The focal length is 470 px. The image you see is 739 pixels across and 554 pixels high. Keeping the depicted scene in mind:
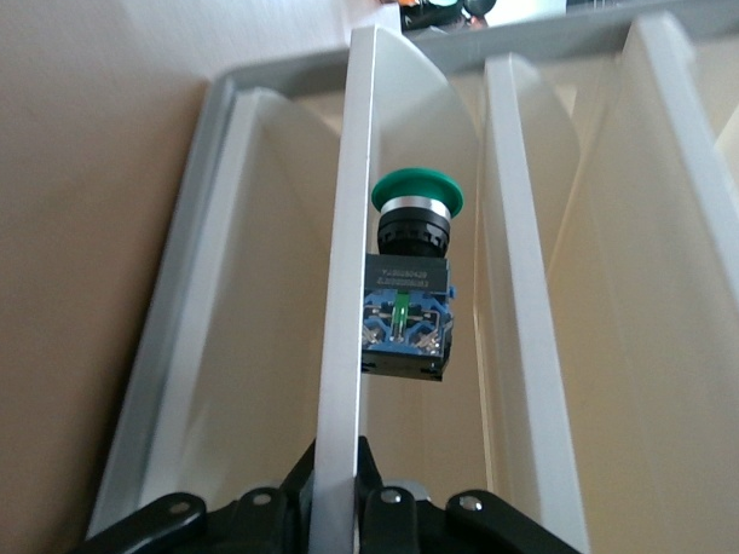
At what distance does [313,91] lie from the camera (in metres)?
0.248

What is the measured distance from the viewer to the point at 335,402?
14.0 cm

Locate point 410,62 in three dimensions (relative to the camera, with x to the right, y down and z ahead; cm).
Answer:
(1.9, -10.0, 21.9)

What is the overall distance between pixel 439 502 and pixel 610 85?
305 millimetres

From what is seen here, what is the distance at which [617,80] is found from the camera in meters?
0.229

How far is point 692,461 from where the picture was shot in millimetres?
160

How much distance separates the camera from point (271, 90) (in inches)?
9.72

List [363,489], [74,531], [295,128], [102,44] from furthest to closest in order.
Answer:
[295,128] → [102,44] → [74,531] → [363,489]

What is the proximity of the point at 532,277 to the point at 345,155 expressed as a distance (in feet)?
0.276

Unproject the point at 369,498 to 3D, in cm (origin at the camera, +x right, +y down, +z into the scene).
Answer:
(0.0, 5.5, 11.6)

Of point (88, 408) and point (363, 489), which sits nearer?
point (363, 489)

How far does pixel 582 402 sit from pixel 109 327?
24.4cm

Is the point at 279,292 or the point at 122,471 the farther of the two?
the point at 279,292

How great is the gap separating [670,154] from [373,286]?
0.129 m

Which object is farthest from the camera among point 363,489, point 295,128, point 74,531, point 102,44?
point 295,128

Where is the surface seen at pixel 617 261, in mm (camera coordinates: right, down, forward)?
(120, -7, 226)

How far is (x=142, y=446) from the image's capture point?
161mm

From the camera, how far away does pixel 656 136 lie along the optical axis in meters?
0.194

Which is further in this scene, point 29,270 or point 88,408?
point 88,408

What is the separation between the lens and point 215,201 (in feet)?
0.695

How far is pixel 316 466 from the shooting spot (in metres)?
0.129

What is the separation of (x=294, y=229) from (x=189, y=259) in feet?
0.326
